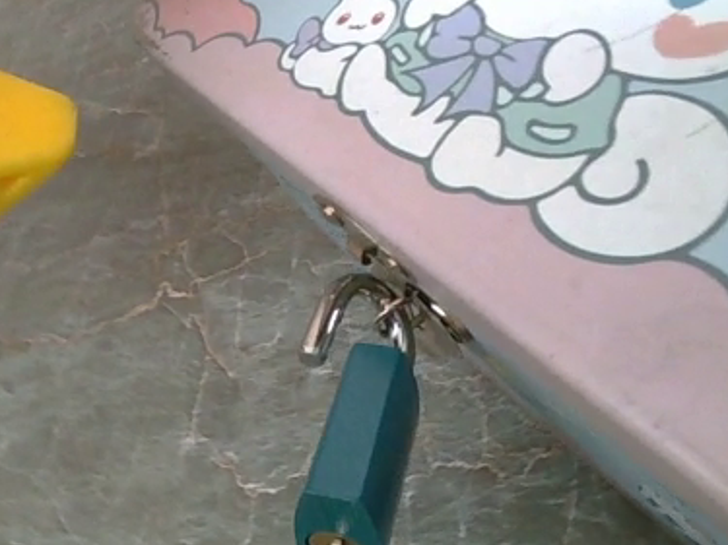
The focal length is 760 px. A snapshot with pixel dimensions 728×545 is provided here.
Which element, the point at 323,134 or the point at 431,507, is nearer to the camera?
the point at 323,134

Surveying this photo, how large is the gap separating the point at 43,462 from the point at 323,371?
3.61 inches

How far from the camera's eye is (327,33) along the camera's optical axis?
4.79 inches

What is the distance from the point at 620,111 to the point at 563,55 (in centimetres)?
1.2

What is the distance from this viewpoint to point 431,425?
0.162 meters

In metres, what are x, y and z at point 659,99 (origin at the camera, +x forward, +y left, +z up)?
(0.087, -0.032, 0.019)

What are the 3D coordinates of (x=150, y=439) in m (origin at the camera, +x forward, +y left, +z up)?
(0.196, 0.057, -0.044)

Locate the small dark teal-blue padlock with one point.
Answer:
(360, 452)

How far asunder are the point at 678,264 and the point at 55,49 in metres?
0.332

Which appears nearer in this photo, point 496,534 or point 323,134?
point 323,134

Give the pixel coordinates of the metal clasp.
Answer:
(404,288)

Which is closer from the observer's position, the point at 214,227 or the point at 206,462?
the point at 206,462

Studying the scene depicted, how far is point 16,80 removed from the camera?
148mm

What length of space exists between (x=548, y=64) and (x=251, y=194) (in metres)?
0.143

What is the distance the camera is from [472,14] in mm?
108

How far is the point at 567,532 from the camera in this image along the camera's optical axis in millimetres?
138

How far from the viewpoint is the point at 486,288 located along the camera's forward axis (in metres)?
0.086

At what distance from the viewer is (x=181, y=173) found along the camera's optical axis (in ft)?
0.823

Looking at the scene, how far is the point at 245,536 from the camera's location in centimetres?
16.7
